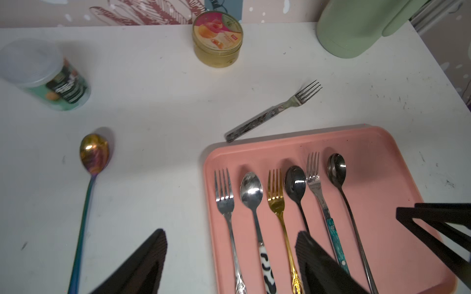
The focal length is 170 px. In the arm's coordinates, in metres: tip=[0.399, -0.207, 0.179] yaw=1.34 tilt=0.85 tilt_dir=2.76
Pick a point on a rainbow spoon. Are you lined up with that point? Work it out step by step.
Rainbow spoon: at (94, 153)
Where the gripper would land if lowered straight down: (215, 221)
Gap right in the image ~ -0.177 m
Gap up in the image ~ 0.087 m
Image right, in the arm's axes = (cos(yaw), sin(yaw)) = (cos(1.34), sin(1.34)) = (0.229, 0.973)
Image up, in the arm's axes = (-sin(yaw), cos(yaw)) = (-0.973, 0.229)
Move = gap right * image right + gap up * image up = -0.177 * (0.229, 0.973) + 0.087 * (-0.973, 0.229) = (-0.125, -0.152) m
New position = tip + move = (0.399, -0.207) + (-0.125, -0.152) = (0.274, -0.359) m
Length of the move = sqrt((-0.125)**2 + (-0.152)**2) = 0.197 m
Lined up (within 0.02 m)? 0.197 >= 0.02, so no
